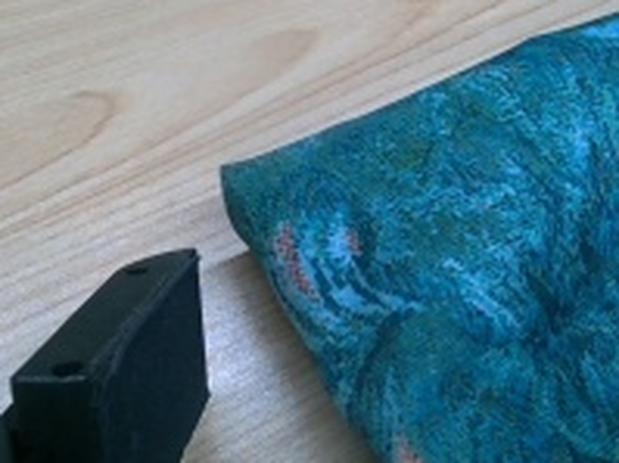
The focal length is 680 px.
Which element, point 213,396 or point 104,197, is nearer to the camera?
point 213,396

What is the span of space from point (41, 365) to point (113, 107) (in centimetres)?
9.0

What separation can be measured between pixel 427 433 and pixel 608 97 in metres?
0.07

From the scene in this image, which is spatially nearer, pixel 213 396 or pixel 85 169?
pixel 213 396

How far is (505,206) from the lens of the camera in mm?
108

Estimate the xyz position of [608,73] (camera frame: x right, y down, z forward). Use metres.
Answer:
(0.057, -0.030, 0.127)

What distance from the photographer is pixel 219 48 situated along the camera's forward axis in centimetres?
16.1

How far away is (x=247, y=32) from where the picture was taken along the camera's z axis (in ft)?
0.54

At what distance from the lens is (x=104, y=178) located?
138mm

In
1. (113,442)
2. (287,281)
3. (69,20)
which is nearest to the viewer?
(113,442)

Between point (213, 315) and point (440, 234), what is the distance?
44 millimetres

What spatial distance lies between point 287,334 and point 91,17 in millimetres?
92

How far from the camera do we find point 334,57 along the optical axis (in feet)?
0.54

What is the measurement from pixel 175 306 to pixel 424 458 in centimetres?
3.9

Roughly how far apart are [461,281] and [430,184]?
0.02 metres

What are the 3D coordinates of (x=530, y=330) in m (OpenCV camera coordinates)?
(0.035, 0.016, 0.104)

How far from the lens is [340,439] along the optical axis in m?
0.11

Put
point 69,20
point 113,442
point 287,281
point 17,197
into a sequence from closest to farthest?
point 113,442, point 287,281, point 17,197, point 69,20

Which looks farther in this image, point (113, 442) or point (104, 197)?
point (104, 197)

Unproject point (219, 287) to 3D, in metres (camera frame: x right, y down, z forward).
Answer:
(-0.017, 0.011, 0.127)

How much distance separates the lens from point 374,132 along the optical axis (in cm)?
11.8

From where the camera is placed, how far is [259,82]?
15.6cm

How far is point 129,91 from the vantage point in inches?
5.95
